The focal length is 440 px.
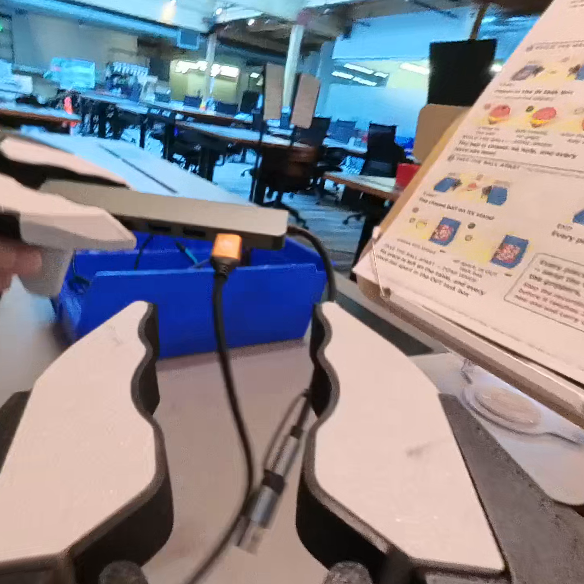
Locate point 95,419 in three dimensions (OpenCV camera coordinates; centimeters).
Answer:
(-3.8, 2.5, 7.8)

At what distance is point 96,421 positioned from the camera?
0.078 m

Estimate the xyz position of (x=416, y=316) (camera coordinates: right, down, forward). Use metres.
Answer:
(0.110, 0.028, 0.423)

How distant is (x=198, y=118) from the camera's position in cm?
451.7

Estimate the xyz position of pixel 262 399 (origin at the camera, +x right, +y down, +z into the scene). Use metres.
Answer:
(-0.031, 0.107, 0.415)

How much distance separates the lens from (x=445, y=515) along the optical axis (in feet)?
0.225

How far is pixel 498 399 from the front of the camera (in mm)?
494

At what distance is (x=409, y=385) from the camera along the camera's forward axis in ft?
0.317

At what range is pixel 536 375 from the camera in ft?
1.113

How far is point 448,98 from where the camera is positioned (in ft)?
6.544

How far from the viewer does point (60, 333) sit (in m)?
0.442

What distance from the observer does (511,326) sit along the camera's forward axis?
1.232ft
